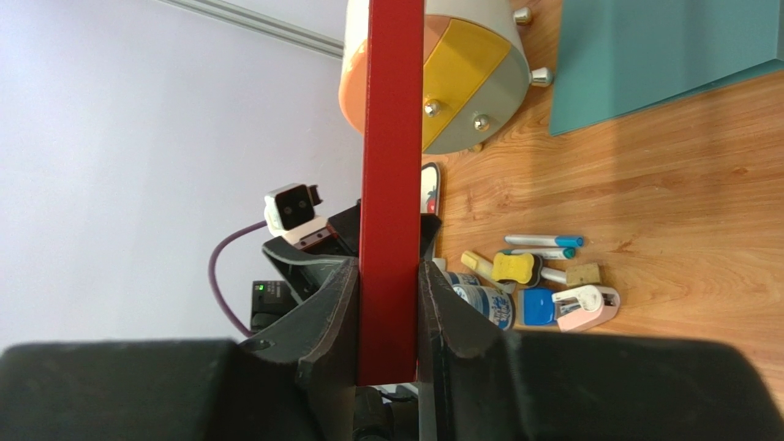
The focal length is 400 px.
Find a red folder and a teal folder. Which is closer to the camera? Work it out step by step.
Red folder: at (391, 138), depth ≈ 13.0 cm
Teal folder: at (662, 55), depth ≈ 36.9 cm
Compare the depths: 13.0 < 36.9
Closer: red folder
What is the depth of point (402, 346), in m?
0.12
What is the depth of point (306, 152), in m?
0.94
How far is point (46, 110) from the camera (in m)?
0.75
